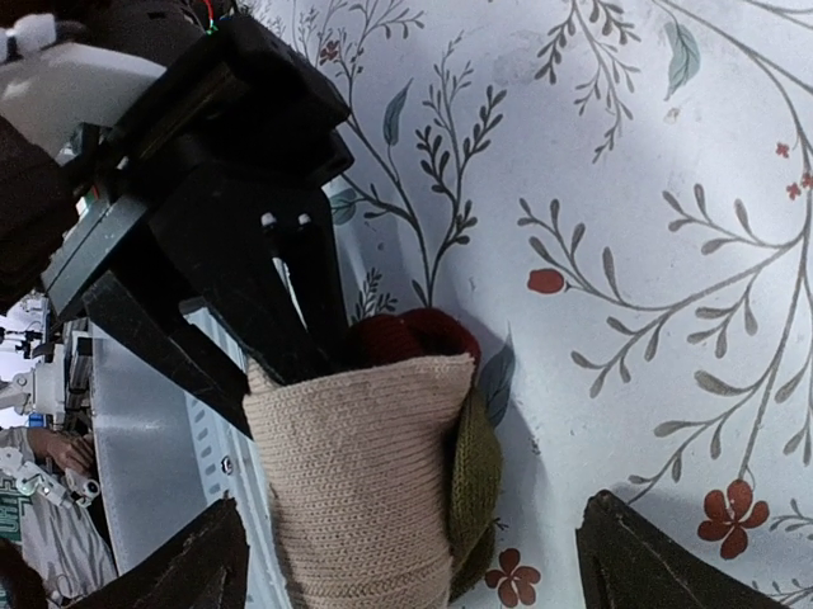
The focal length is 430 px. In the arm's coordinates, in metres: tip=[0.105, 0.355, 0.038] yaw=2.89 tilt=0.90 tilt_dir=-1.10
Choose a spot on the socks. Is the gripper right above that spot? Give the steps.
Socks: pixel (360, 497)
Going straight down, the gripper lands at: (414, 523)
Gap right in the picture ≈ -0.003 m
Gap up in the picture ≈ 0.009 m
Picture right, in the arm's axes = (cos(yaw), sin(yaw)) = (cos(2.89), sin(2.89)) = (-0.969, 0.249)
Picture up, in the arm's axes = (-sin(yaw), cos(yaw)) = (-0.249, -0.969)
Move = gap right × picture right + gap up × picture up = -0.003 × (-0.969, 0.249) + 0.009 × (-0.249, -0.969) = (0.001, -0.009) m
Target = tip + move = (0.105, 0.355) + (0.001, -0.009) = (0.106, 0.346) m
Length of the move = √(0.001² + (-0.009)²) = 0.009 m
Lined up (within 0.02 m)? 0.009 < 0.02, so yes
